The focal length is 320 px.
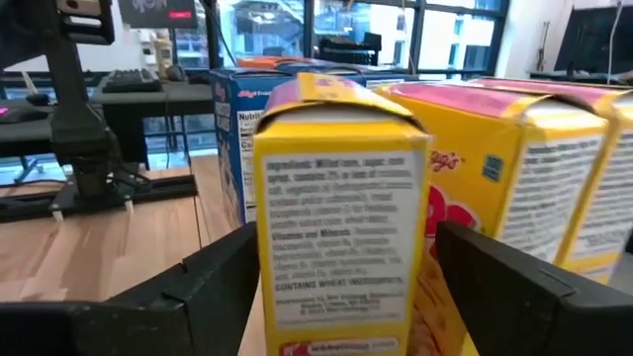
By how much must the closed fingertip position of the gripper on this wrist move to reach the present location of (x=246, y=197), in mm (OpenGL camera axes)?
(-62, 6, -108)

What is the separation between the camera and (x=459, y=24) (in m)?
3.80

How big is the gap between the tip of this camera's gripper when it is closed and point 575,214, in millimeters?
77

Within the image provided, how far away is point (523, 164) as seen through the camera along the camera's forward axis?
0.09 m

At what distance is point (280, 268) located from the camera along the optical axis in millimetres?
77

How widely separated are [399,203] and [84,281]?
481 mm

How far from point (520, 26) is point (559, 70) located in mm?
763

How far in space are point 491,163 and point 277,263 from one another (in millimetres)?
67

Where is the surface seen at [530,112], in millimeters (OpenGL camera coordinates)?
(58, 19, -89)

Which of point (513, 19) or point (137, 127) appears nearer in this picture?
point (137, 127)

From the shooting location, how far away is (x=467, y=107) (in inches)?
3.89

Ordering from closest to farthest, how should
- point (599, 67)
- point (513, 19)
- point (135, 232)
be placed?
point (135, 232) → point (599, 67) → point (513, 19)

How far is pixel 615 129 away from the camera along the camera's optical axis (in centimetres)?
10.0

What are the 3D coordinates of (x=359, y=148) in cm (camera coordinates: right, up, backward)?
(0.8, 0.6, -6.8)

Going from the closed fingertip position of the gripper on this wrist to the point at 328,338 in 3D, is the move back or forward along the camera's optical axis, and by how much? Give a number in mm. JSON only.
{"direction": "back", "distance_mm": 21}

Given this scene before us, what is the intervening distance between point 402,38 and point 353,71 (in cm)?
385.5

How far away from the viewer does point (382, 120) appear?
0.08 metres

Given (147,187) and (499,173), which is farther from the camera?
(147,187)

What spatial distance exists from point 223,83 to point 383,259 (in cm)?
17.4

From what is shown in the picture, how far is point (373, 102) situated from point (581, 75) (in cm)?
419.2

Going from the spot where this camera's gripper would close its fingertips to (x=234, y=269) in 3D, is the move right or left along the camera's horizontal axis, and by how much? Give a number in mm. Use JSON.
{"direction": "left", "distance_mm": 33}

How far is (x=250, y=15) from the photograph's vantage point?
3101mm

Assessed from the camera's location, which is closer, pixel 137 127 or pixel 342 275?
pixel 342 275

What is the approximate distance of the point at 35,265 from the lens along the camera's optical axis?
432mm

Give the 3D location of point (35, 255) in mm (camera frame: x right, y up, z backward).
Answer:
(-410, -110, -452)

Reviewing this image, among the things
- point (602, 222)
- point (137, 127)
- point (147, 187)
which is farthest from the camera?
point (137, 127)

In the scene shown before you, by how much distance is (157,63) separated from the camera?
1.29m
